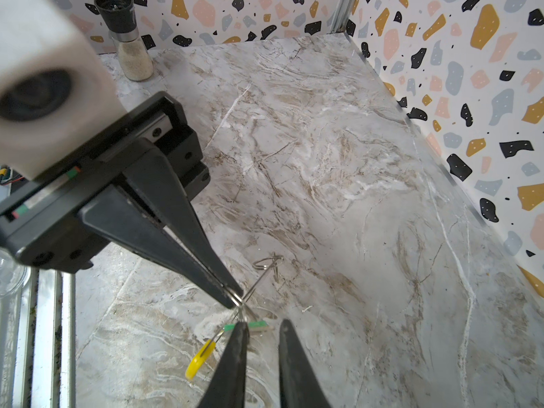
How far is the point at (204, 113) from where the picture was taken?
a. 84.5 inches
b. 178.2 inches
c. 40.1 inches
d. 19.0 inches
d
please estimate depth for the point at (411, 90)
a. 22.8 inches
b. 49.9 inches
a
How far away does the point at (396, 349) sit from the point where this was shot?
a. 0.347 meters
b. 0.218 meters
a
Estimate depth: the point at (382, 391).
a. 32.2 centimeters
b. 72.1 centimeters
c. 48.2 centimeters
a
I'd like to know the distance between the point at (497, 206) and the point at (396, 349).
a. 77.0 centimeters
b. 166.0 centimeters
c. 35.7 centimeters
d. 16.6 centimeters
c
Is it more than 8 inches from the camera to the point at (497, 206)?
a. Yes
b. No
a
